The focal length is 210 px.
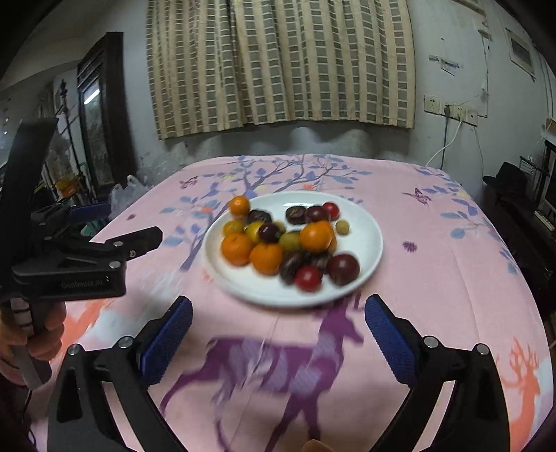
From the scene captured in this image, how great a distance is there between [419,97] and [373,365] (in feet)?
3.627

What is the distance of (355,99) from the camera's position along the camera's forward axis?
2.666 feet

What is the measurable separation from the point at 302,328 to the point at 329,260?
8.0cm

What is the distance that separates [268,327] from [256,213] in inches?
7.70

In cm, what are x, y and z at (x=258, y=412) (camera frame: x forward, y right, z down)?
(13.3, -1.7, 16.1)

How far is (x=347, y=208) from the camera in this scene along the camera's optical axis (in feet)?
1.149

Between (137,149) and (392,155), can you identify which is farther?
(137,149)

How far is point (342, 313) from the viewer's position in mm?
214

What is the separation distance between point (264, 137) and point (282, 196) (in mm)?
786

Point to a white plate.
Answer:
(361, 265)

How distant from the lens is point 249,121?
3.106 ft

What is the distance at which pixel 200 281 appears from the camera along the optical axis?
27.2 cm

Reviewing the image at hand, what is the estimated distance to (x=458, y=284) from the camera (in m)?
0.203

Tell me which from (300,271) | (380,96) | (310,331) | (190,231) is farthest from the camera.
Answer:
(380,96)

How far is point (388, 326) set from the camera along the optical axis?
0.079m

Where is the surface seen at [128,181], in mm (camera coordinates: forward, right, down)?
(1049, -901, -278)

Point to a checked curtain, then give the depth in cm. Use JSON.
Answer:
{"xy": [278, 63], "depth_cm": 74.2}

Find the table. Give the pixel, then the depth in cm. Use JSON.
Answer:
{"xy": [451, 279], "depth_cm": 21.4}

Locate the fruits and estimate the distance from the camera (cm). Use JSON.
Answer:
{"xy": [278, 243], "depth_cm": 27.0}

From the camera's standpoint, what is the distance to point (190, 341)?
0.198 metres

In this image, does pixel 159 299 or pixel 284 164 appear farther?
pixel 284 164
